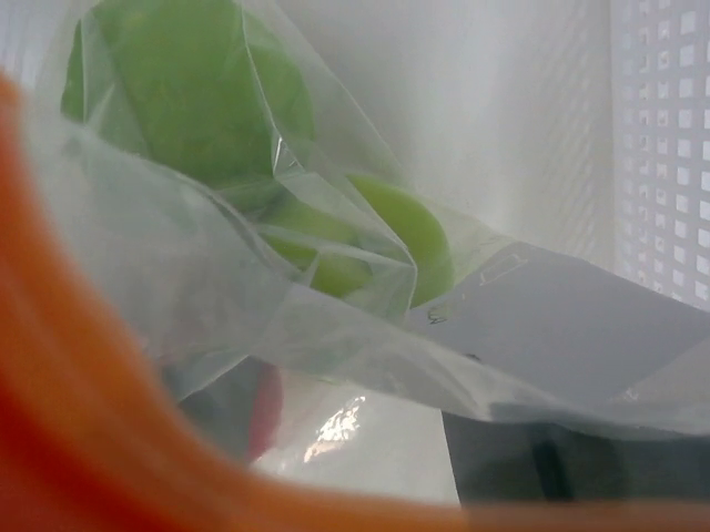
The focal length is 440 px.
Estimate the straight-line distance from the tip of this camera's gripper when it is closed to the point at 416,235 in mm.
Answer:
53

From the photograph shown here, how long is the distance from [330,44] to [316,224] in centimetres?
7.6

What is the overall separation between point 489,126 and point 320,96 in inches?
3.25

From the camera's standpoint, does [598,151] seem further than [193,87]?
Yes

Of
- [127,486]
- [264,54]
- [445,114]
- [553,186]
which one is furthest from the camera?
[553,186]

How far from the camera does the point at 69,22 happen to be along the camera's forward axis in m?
0.160

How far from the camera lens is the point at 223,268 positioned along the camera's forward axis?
18.8 cm

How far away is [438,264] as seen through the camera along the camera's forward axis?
7.03 inches

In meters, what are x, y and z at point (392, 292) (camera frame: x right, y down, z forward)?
(0.016, 0.009, 0.184)

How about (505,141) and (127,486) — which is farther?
(505,141)

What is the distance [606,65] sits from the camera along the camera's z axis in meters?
0.206

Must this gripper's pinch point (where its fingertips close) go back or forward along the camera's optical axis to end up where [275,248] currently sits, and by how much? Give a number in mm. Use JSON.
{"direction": "forward", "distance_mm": 36}

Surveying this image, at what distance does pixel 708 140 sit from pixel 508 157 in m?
0.077

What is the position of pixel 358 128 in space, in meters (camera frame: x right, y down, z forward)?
(0.002, -0.062, 0.189)

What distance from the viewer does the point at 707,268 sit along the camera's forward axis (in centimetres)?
16.4

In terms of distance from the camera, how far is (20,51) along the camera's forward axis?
161 millimetres

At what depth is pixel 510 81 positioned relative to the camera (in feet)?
0.656

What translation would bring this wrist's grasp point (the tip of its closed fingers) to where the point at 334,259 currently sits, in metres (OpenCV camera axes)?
(-0.005, -0.024, 0.033)

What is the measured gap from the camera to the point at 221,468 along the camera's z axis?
103mm

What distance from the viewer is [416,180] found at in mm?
205

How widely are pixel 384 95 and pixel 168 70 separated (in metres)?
0.088

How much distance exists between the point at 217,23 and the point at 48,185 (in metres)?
0.095

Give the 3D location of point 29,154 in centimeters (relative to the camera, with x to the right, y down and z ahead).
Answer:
(-13.0, -4.6, 17.2)

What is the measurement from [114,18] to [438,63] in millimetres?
130

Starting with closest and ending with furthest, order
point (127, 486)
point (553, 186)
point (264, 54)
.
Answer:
point (127, 486)
point (264, 54)
point (553, 186)

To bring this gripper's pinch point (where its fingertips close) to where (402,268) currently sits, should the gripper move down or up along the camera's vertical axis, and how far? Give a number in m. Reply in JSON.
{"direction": "up", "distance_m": 0.021}

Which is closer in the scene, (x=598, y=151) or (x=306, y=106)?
(x=306, y=106)
